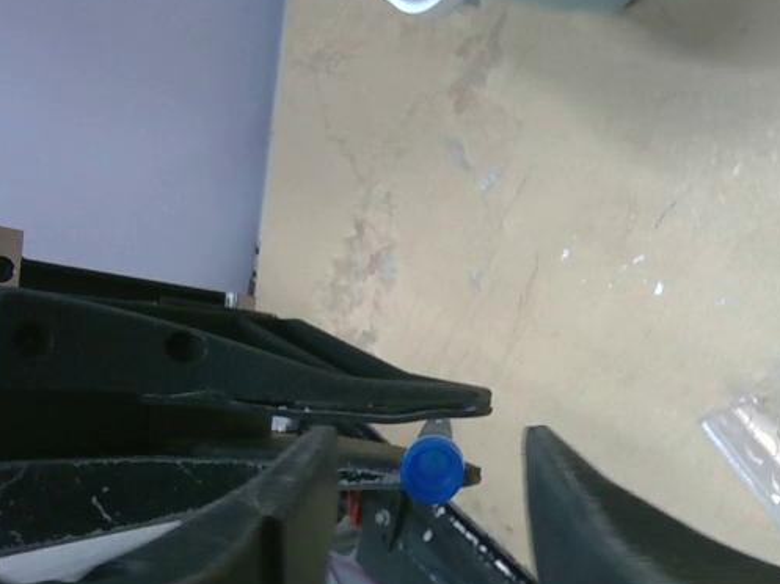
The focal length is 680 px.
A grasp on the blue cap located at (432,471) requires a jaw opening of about 1.4 cm.
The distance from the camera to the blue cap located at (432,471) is 14.8 cm.
